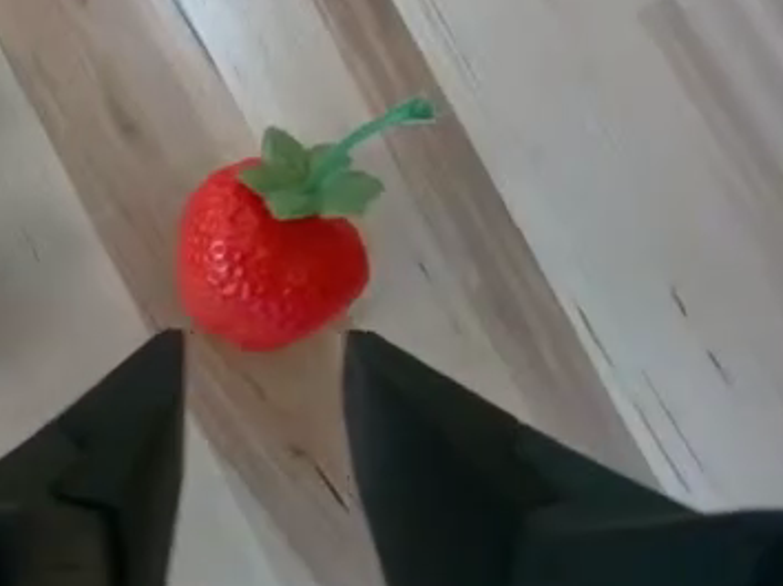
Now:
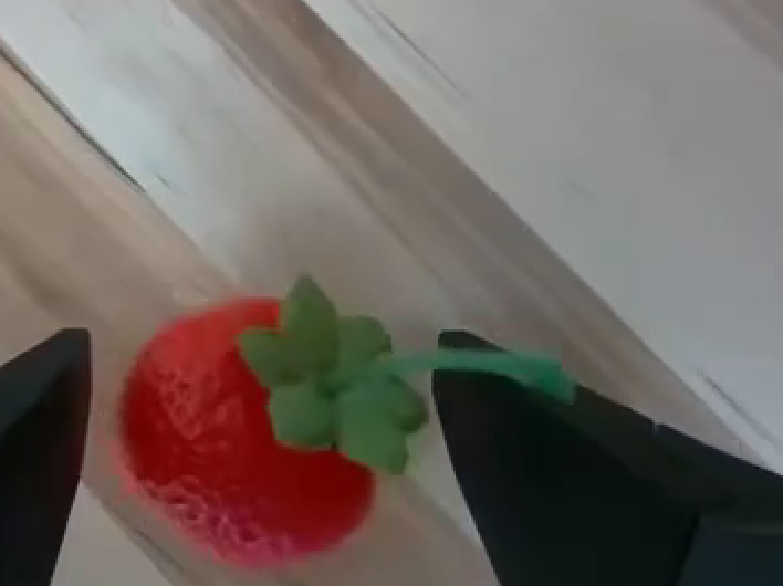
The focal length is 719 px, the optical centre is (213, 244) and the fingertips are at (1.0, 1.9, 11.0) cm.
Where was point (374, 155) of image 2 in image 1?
[394, 95]
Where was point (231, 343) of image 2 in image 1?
[238, 178]
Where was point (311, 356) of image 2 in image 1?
[292, 174]
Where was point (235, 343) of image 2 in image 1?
[239, 176]
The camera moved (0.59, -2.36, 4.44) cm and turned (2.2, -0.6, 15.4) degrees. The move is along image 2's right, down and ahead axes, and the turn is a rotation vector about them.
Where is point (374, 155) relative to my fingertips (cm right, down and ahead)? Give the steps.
Same point in image 1: (394, 95)
Lens distortion: small
Without the rotation = (394, 95) rotated by (-2.2, 0.6, -15.4) degrees = (358, 80)
Disparity in y = 80 - 155 = -75 px
Pixels from centre = 80 - 244 = -164 px
Depth = (focal length * move down - pixels from centre * move ahead) / disparity = (719 * (-2.36) - (-164) * 4.44) / (-75) = (-1696.84 - (-728.16)) / (-75) = -968.68 / (-75) = 12.9 cm
Right of the camera = (x - centre x) * depth / focal length = (374 - 213) * 12.9 / 719 = 2.9 cm
Down from the camera = (y - centre y) * depth / focal length = (155 - 244) * 12.9 / 719 = -1.6 cm
Offset = (right, down, depth) - fingertips = (2.9, -1.6, 12.9) - (1.0, 1.9, 11.0) = (1.9, -3.5, 1.9) cm
Between the fingers? no
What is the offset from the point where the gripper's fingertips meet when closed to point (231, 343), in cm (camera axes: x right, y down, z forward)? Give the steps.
Same point in image 1: (238, 178)
Lens distortion: small
Without the rotation = (238, 178) rotated by (-2.2, 0.6, -15.4) degrees = (231, 200)
Disparity in y = 200 - 343 = -143 px
Pixels from centre = 200 - 244 = -44 px
Depth = (focal length * move down - pixels from centre * move ahead) / disparity = (719 * (-2.36) - (-44) * 4.44) / (-143) = (-1696.84 - (-195.36)) / (-143) = -1501.48 / (-143) = 10.5 cm
Right of the camera = (x - centre x) * depth / focal length = (231 - 213) * 10.5 / 719 = 0.3 cm
Down from the camera = (y - centre y) * depth / focal length = (343 - 244) * 10.5 / 719 = 1.4 cm
Offset = (right, down, depth) - fingertips = (0.3, 1.4, 10.5) - (1.0, 1.9, 11.0) = (-0.7, -0.5, -0.5) cm
Between the fingers? yes
